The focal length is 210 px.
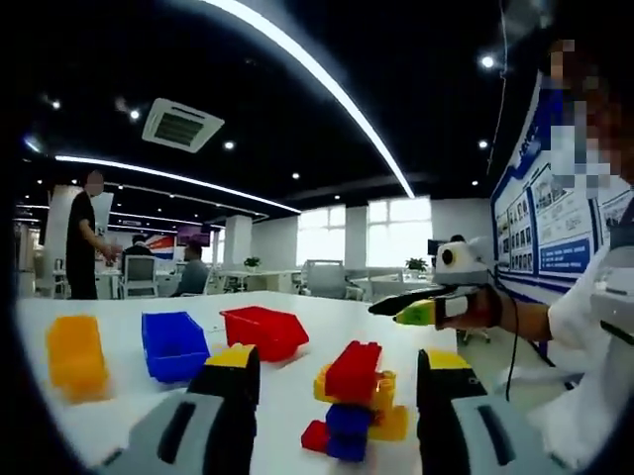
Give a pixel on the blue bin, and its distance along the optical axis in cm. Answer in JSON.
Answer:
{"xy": [174, 344], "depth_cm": 31.2}

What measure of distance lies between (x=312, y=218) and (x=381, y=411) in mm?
5757

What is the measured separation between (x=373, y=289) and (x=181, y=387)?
85.97 inches

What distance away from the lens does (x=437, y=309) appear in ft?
0.69

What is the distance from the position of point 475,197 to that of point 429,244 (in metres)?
1.74

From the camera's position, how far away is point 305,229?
5.78m

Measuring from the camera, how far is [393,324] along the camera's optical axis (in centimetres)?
63.1

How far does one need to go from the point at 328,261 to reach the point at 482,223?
3826 millimetres

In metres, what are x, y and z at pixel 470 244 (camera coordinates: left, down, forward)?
(-0.198, -0.015, 0.252)

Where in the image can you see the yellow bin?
(75,352)

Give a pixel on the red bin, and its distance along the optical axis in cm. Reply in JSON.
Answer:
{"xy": [264, 332], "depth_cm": 34.5}

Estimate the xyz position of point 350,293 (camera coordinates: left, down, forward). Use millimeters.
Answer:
(-213, 434, 2359)

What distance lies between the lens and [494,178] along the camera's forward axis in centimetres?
299.2

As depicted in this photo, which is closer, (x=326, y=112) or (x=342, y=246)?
(x=326, y=112)

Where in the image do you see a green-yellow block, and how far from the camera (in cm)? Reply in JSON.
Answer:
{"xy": [416, 314], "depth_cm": 20.4}

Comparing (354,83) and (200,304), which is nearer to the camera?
(200,304)

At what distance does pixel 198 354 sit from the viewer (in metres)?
0.25

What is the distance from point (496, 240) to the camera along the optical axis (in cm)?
331.8

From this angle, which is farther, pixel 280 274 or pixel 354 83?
pixel 280 274

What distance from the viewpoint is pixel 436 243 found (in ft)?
13.77

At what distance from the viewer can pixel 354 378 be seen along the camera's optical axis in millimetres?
126
